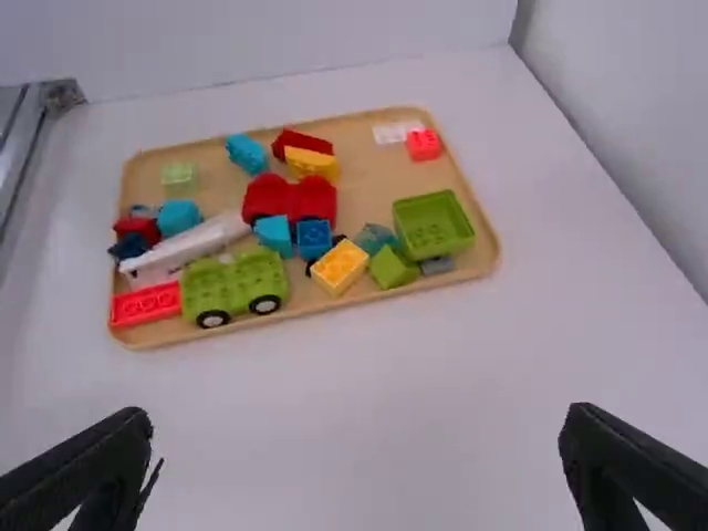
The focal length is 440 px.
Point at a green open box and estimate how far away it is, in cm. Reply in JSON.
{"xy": [434, 227], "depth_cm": 42.8}
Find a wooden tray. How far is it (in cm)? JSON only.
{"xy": [376, 120], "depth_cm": 55.7}
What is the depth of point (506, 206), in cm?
47.6
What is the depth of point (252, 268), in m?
0.41
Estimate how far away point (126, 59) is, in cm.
57.3
